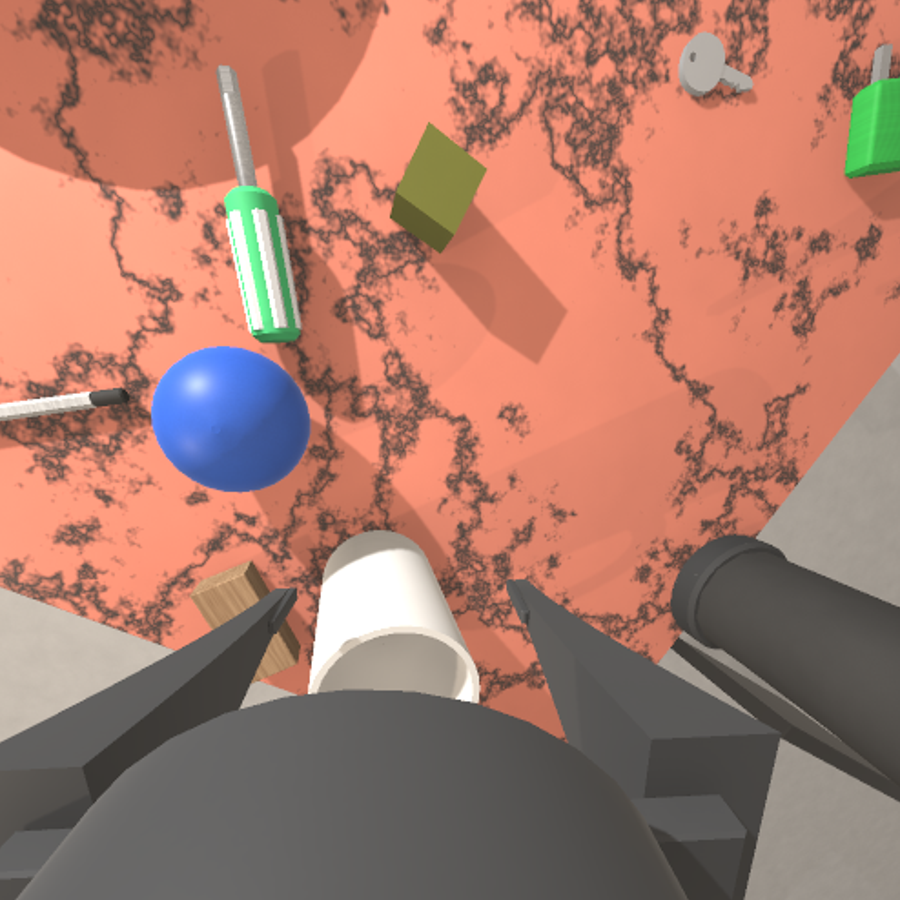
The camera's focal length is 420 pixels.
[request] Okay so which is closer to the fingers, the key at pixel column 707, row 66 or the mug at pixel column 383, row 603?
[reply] mug
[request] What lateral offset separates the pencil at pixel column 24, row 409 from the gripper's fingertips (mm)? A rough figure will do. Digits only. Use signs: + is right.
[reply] -184
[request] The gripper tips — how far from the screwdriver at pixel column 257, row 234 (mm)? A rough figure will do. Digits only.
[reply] 170
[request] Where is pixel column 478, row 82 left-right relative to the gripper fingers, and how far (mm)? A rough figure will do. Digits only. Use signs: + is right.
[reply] +37
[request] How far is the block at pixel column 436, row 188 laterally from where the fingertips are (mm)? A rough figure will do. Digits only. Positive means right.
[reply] +15
